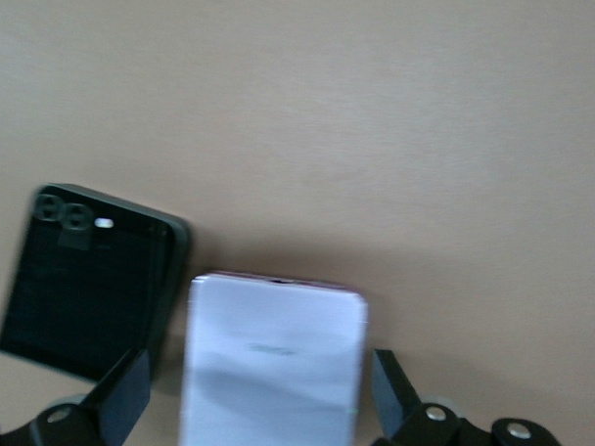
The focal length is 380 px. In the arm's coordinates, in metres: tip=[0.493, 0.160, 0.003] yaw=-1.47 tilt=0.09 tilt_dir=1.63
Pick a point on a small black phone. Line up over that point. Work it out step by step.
Small black phone: pixel (102, 259)
Spot straight below the gripper: (261, 358)
Offset right in the picture ~ -0.069 m
Offset up in the picture ~ 0.044 m
Picture right, in the arm's axes = (cos(yaw), sin(yaw)) = (cos(-1.47), sin(-1.47)) = (0.101, -0.995)
Picture up, in the arm's axes = (-sin(yaw), cos(yaw)) = (0.995, 0.101)
Move = offset right * picture right + offset up * picture up = -0.069 * (0.101, -0.995) + 0.044 * (0.995, 0.101) = (0.037, 0.073) m
Target = tip + move = (0.493, 0.160) + (0.037, 0.073) = (0.530, 0.233) m
Length of the move = sqrt(0.037**2 + 0.073**2) = 0.082 m
Lined up before moving (within 0.02 m)? 0.082 >= 0.02, so no
